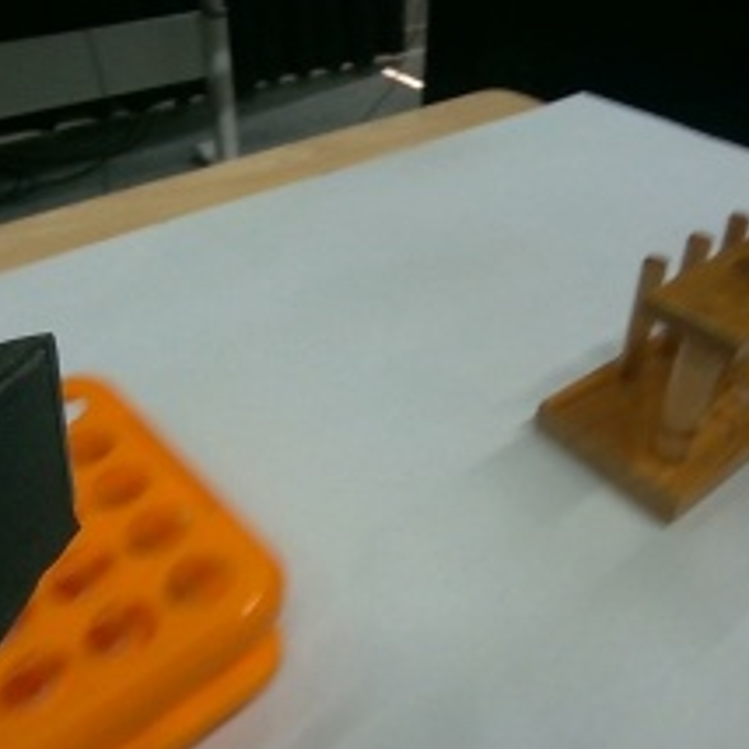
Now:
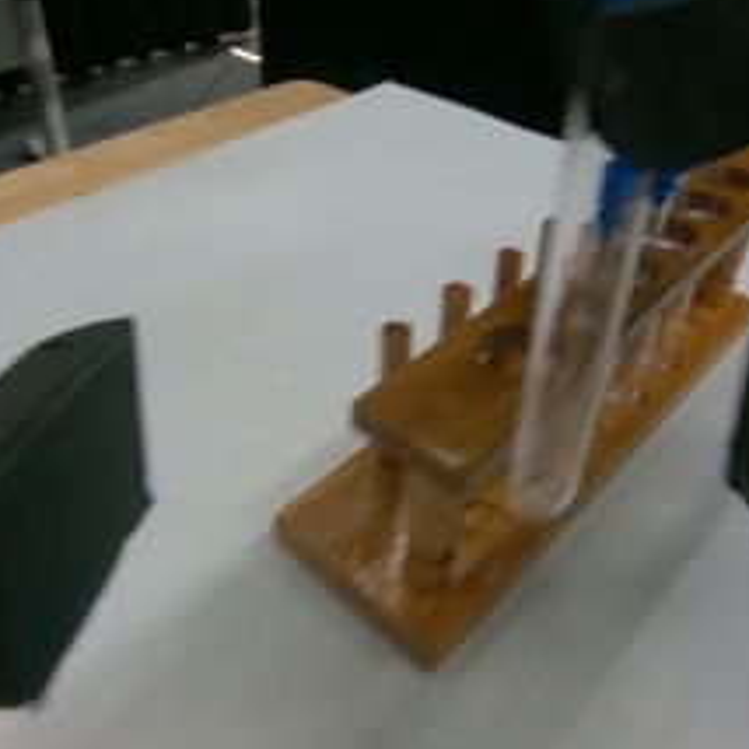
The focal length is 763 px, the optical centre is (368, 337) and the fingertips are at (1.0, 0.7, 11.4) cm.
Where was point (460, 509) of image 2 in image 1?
[714, 392]
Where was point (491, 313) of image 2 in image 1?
[734, 251]
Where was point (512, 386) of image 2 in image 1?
out of view
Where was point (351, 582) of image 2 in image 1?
[602, 456]
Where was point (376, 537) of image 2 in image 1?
[624, 423]
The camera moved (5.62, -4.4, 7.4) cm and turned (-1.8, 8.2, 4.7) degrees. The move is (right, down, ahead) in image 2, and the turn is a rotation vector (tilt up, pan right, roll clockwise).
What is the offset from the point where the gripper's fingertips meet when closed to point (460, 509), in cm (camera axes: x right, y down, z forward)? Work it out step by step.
In image 1: (714, 392)
Lens distortion: small
Without the rotation = (714, 392) rotated by (1.8, -8.2, -4.7) degrees = (591, 343)
Parallax in y = 343 - 509 = -166 px
Pixels from centre = 343 - 337 = 6 px
Depth = (focal length * move down - pixels from centre * move ahead) / parallax = (763 * (-4.4) - 6 * 7.4) / (-166) = (-3357.2 - 44.4) / (-166) = -3401.6 / (-166) = 20.5 cm
Right of the camera = (x - centre x) * depth / focal length = (460 - 368) * 20.5 / 763 = 2.5 cm
Down from the camera = (y - centre y) * depth / focal length = (509 - 337) * 20.5 / 763 = 4.6 cm
From the fingertips = (right, down, depth) - fingertips = (2.5, 4.6, 20.5) - (1.0, 0.7, 11.4) = (1.5, 3.9, 9.1) cm
Would the fingertips close on that exact spot? no
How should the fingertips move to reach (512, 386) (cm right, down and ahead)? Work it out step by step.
In image 1: out of view, so can't triangulate
Depth by eye ~ 19.1 cm
Right of the camera = (x - centre x) * depth / focal length = (512 - 368) * 19.1 / 763 = 3.6 cm
Down from the camera = (y - centre y) * depth / focal length = (386 - 337) * 19.1 / 763 = 1.2 cm
From the fingertips = (right, down, depth) - fingertips = (3.6, 1.2, 19.1) - (1.0, 0.7, 11.4) = (2.6, 0.5, 7.7) cm
Would the fingertips close on that exact spot? no
